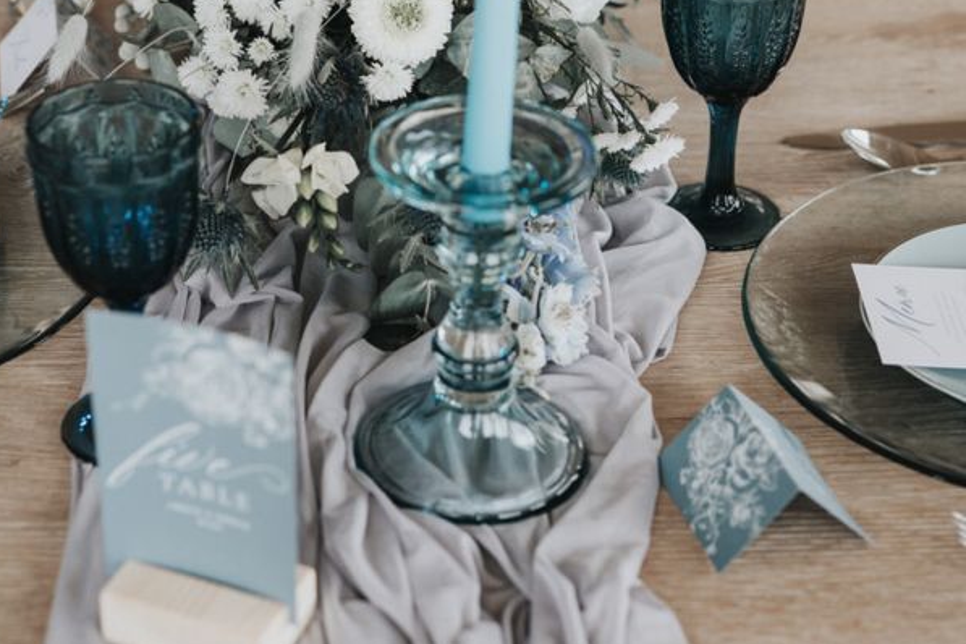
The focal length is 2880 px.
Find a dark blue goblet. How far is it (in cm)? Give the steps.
Pixel: (114, 194)
Endpoints: (91, 463), (123, 84)
Span in pixels = sqrt((123 - 91)^2 + (463 - 84)^2) = 380 px
Actual span: about 15.8 cm
Distance = focal length * actual span / span in pixels = 2880 * 15.8 / 380 = 119.7 cm
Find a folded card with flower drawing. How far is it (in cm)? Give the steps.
Pixel: (740, 476)
Endpoints: (670, 444), (866, 536)
Span in pixels = sqrt((866 - 670)^2 + (536 - 444)^2) = 217 px
Actual span: about 9.2 cm
Distance = focal length * actual span / span in pixels = 2880 * 9.2 / 217 = 122.1 cm
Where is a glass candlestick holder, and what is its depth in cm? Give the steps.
Pixel: (476, 343)
Endpoints: (461, 101), (471, 518)
Span in pixels = sqrt((471 - 461)^2 + (518 - 101)^2) = 417 px
Actual span: about 17.6 cm
Distance = focal length * actual span / span in pixels = 2880 * 17.6 / 417 = 121.6 cm
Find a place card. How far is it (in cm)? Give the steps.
Pixel: (194, 452)
Endpoints: (135, 313), (256, 596)
Span in pixels = sqrt((256 - 135)^2 + (596 - 313)^2) = 308 px
Actual span: about 12.1 cm
Distance = focal length * actual span / span in pixels = 2880 * 12.1 / 308 = 113.1 cm
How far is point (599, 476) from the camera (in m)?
1.239
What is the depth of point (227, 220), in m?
1.370
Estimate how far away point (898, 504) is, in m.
1.238
